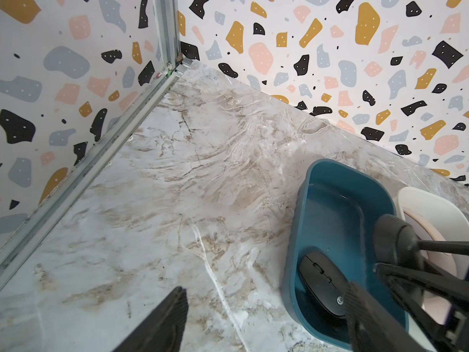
What is the current distance between the fingertips and the blue bin located at (343,201)? Use inches. Tell me briefly.
About 12.9 inches.

How far is the black mouse laterally from where the fingertips are? Use inches. Reply in plain English.
3.4 inches to the right to line up with the black mouse.

The black mouse: how far in front of the fingers, along the direction the hand points? Use inches. Tell me briefly.
About 5.1 inches, forward only.

